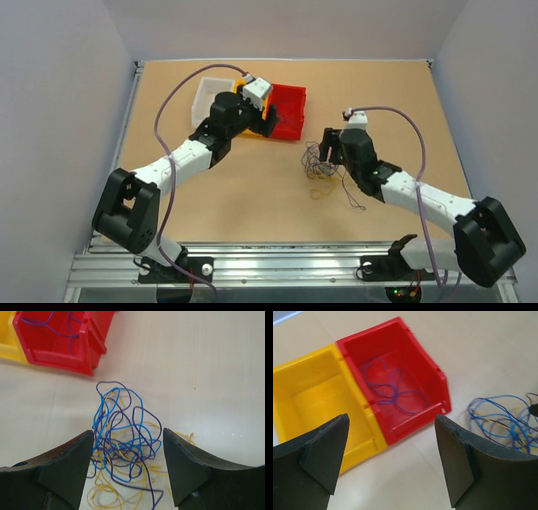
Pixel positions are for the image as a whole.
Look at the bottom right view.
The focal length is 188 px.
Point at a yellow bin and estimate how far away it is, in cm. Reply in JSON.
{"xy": [311, 395], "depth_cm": 34.5}
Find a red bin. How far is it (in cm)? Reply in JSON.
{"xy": [426, 371], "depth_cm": 31.0}
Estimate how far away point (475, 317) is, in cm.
43.1
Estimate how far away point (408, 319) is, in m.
0.425
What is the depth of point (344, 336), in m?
0.402
